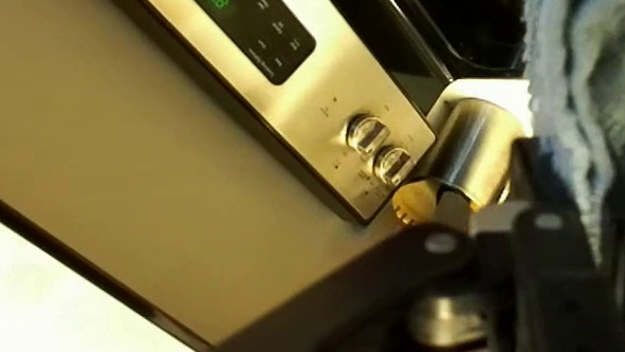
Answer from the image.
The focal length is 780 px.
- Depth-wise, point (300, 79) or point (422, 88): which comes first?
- Point (300, 79)
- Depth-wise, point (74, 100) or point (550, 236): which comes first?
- Point (550, 236)
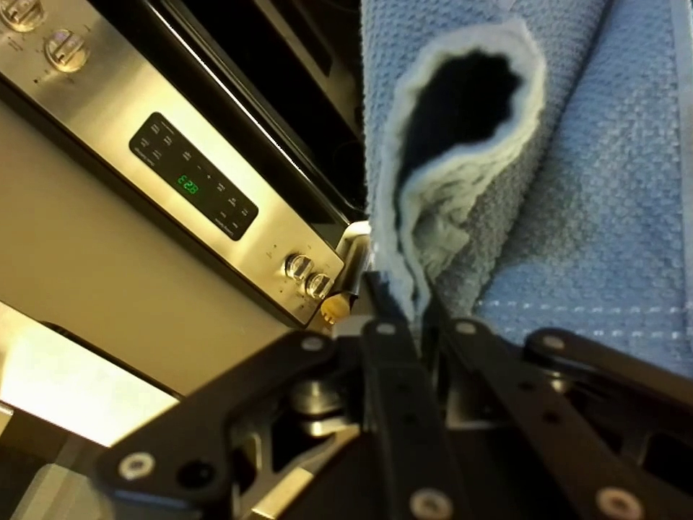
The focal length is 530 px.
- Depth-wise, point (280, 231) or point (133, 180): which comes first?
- Point (133, 180)
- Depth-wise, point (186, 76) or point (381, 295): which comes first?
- Point (381, 295)
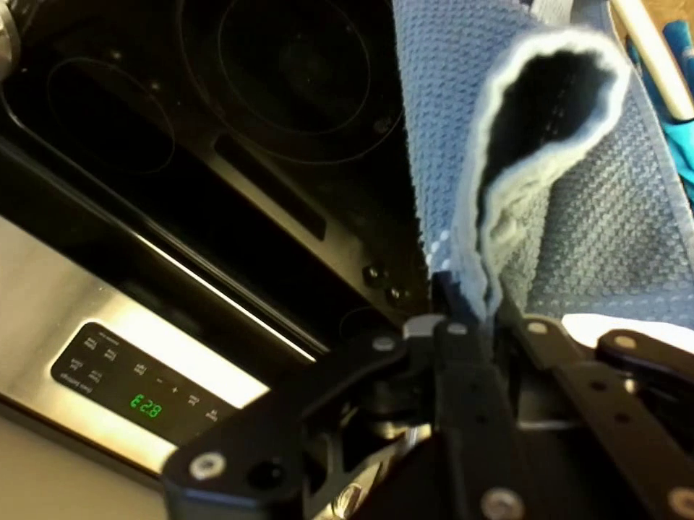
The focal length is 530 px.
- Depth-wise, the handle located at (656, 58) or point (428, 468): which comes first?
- Point (428, 468)
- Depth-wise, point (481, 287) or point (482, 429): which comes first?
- Point (482, 429)
